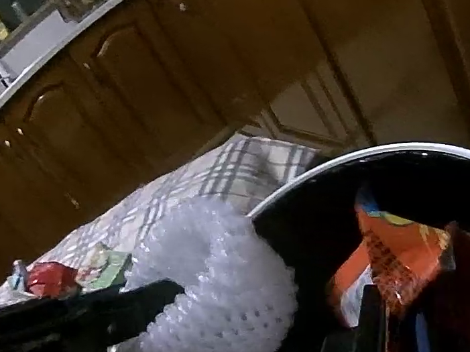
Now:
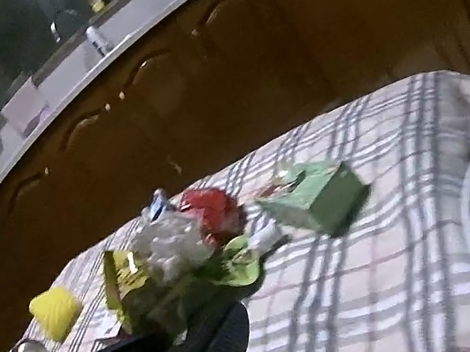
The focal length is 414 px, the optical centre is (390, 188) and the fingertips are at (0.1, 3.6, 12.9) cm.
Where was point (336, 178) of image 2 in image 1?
[121, 273]
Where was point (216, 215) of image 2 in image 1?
[55, 290]
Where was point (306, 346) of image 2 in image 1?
out of view
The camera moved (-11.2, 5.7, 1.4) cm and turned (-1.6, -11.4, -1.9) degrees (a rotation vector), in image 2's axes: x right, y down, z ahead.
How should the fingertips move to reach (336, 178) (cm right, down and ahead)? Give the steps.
In image 1: (121, 273)
Lens distortion: too large to triangulate
Depth by eye: about 29.1 cm
Right of the camera = (x - centre x) * depth / focal length = (336 - 390) * 29.1 / 414 = -3.8 cm
Down from the camera = (y - centre y) * depth / focal length = (178 - 188) * 29.1 / 414 = -0.7 cm
Offset = (right, down, depth) - fingertips = (-3.8, -0.7, 29.1) - (0.1, 3.6, 12.9) = (-3.9, -4.3, 16.2) cm
Between the fingers? no
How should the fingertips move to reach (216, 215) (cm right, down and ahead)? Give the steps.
In image 1: (55, 290)
Lens distortion: too large to triangulate
Depth by eye: about 34.0 cm
Right of the camera: about -15.2 cm
Down from the camera: about 2.4 cm
Offset = (right, down, depth) - fingertips = (-15.2, 2.4, 34.0) - (0.1, 3.6, 12.9) = (-15.3, -1.2, 21.1) cm
Between the fingers? no
